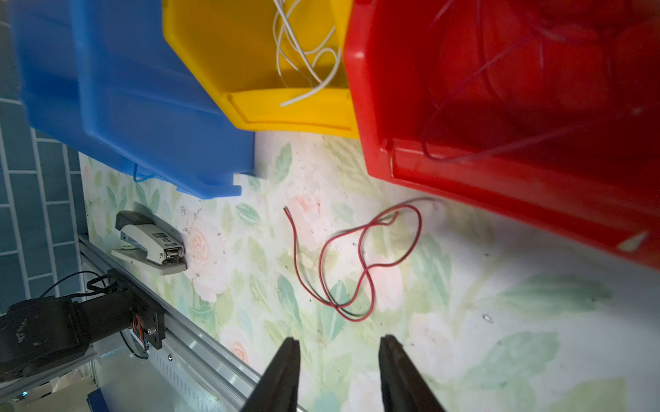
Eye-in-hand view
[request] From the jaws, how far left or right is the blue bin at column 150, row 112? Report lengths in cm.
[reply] left by 10.8
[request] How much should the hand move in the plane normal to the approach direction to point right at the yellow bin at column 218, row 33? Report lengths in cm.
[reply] left by 7.4 / up by 11.8
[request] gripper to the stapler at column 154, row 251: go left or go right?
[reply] left
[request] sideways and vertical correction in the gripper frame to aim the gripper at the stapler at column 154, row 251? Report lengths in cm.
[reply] left by 22.9 / down by 8.3
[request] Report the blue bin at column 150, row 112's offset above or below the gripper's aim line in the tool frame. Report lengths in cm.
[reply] up by 7.7
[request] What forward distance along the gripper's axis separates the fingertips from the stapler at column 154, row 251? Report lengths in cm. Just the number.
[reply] 17.9
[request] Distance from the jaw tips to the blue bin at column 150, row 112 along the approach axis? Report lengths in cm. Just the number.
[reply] 8.2
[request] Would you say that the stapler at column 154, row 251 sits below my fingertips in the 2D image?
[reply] no
